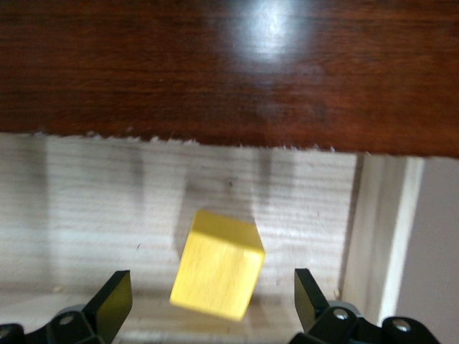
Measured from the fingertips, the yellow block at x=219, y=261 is 0.01 meters away.
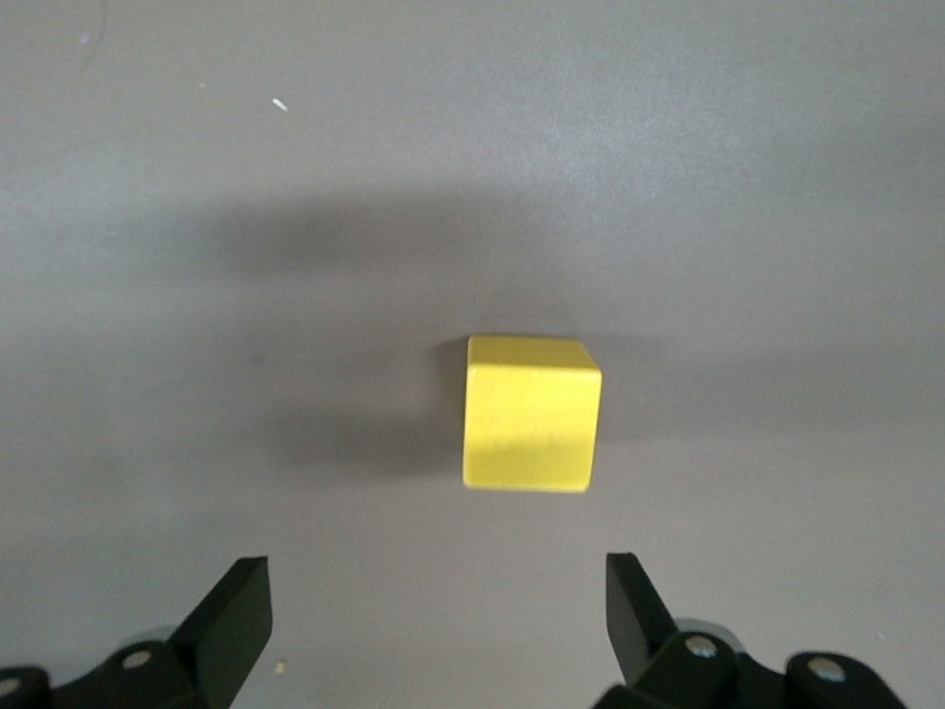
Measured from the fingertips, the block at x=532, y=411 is 0.07 meters away.
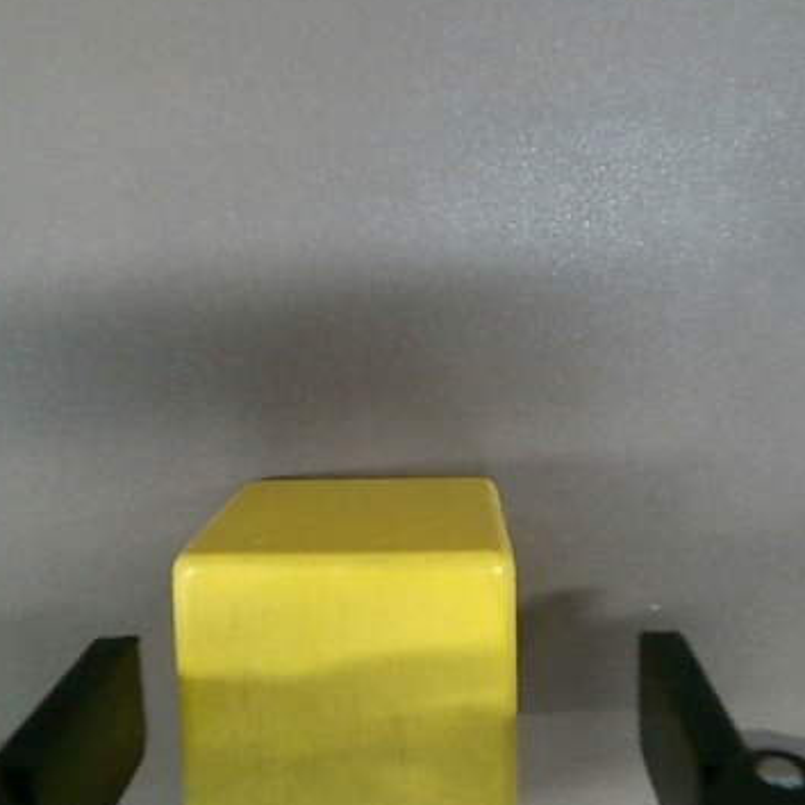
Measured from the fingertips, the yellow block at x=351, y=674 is 0.04 meters away.
